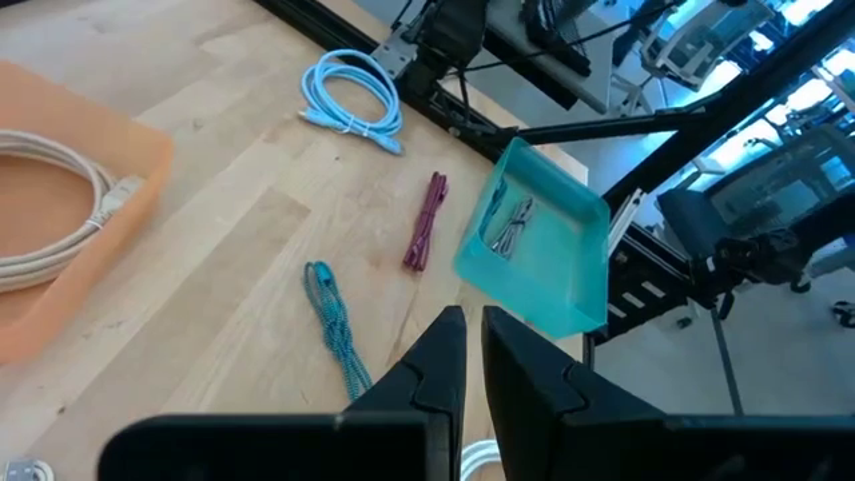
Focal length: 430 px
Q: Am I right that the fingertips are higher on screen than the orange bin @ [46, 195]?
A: no
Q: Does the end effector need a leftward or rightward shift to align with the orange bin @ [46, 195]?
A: left
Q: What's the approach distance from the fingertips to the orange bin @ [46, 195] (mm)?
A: 234 mm
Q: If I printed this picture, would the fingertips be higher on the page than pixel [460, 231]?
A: no
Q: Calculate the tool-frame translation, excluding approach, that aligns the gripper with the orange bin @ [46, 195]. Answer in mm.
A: 316 mm to the left, 24 mm down
